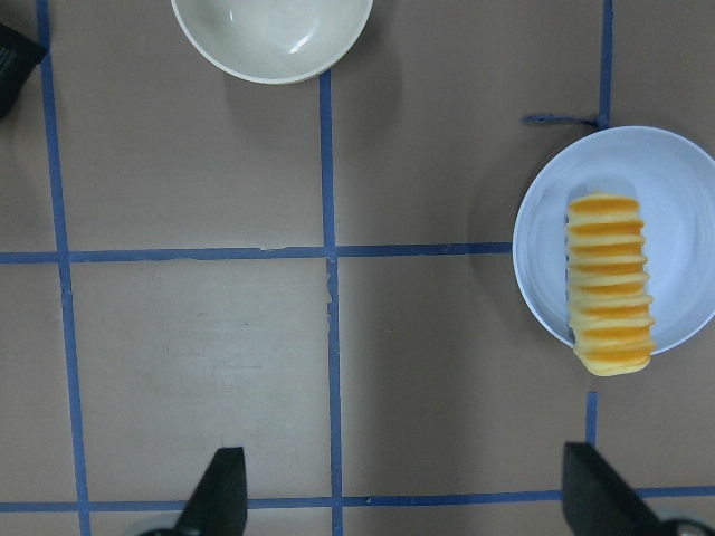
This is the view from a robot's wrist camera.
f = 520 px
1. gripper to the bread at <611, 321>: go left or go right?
right
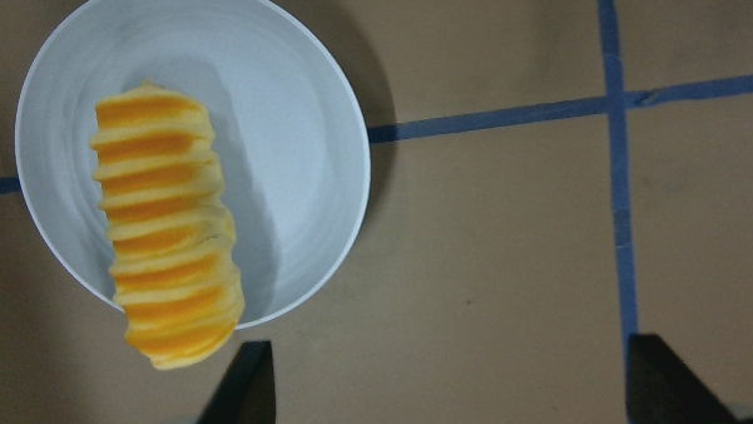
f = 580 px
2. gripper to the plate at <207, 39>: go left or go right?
left
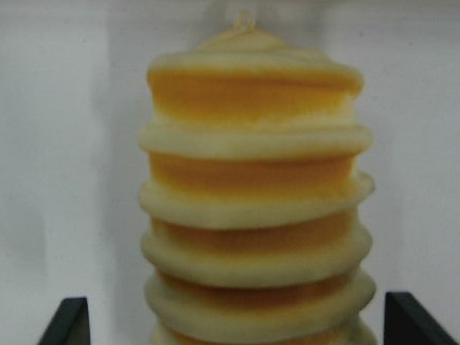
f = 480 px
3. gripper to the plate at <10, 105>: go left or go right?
left
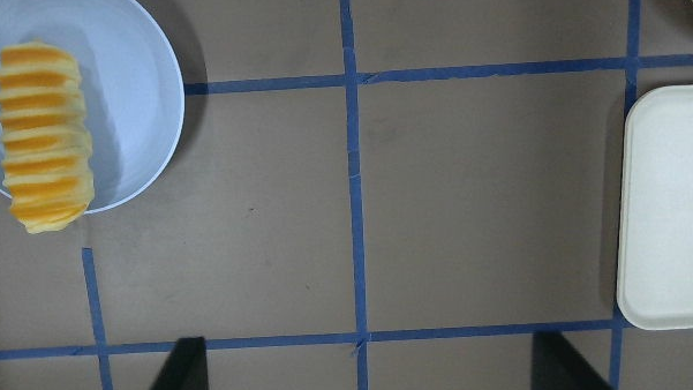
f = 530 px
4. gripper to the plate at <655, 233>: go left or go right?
right
